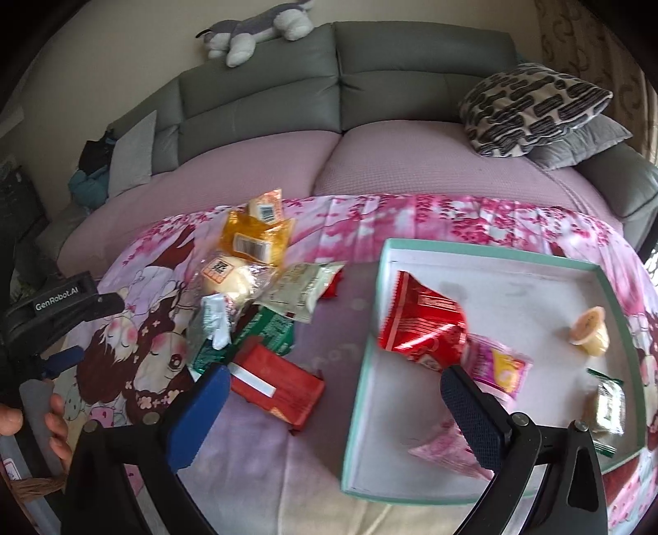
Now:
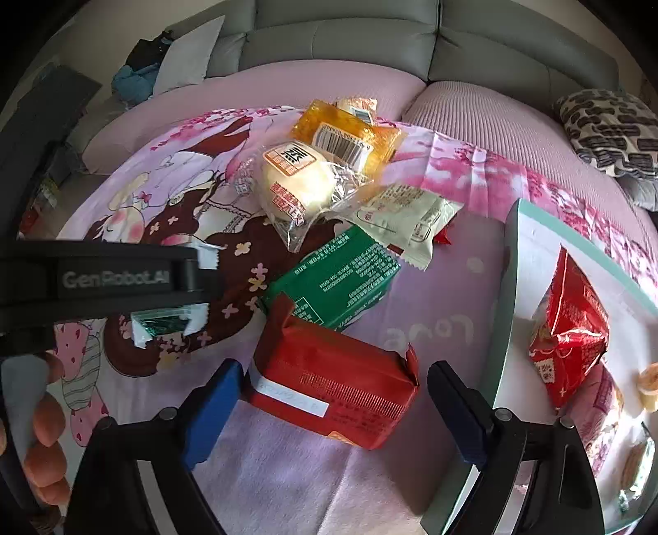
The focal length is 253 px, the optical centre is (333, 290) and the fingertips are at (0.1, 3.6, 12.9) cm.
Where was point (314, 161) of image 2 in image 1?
[233, 268]
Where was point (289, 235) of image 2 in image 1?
[228, 321]
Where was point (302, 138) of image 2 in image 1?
[226, 247]
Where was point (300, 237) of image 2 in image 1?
[234, 322]
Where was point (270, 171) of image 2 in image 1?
[208, 282]
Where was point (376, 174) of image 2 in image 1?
[281, 259]
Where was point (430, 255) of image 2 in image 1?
[311, 312]
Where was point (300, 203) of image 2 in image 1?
[230, 300]
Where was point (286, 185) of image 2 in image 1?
[219, 289]
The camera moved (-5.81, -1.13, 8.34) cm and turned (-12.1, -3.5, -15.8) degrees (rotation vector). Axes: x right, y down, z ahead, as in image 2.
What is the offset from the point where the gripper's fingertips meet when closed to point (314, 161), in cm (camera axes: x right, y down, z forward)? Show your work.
Same point in image 1: (233, 268)
Lens distortion: too large to triangulate
Depth by eye ≈ 15.4 cm
Right of the camera ≈ -1.3 cm
Down from the camera ≈ -8.7 cm
Offset = (right, down, depth) - fingertips = (-1.3, -8.7, 15.4) - (0.1, 3.6, 12.9) = (-1.4, -12.3, 2.5) cm
Would closing now pinch that exact spot? no
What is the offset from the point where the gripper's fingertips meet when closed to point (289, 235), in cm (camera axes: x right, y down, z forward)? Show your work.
Same point in image 1: (228, 321)
Lens distortion: too large to triangulate
Depth by eye ≈ 15.1 cm
Right of the camera = (x - centre x) × depth / focal length = (289 - 333) × 15.1 / 253 = -2.6 cm
Down from the camera = (y - centre y) × depth / focal length = (235 - 290) × 15.1 / 253 = -3.3 cm
Offset = (right, down, depth) - fingertips = (-2.6, -3.3, 15.1) - (0.1, 3.6, 12.9) = (-2.7, -6.9, 2.2) cm
Would closing now pinch that exact spot? no
